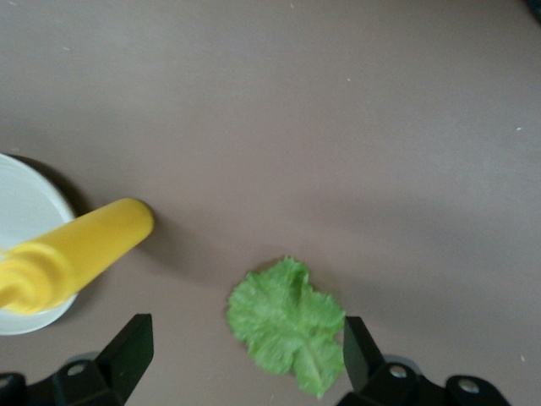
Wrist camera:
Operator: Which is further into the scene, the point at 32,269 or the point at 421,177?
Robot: The point at 421,177.
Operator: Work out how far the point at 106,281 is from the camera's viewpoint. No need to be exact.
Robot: About 36 cm.
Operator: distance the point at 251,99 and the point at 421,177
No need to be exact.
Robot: About 18 cm.
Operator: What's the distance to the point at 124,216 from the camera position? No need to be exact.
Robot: About 29 cm.
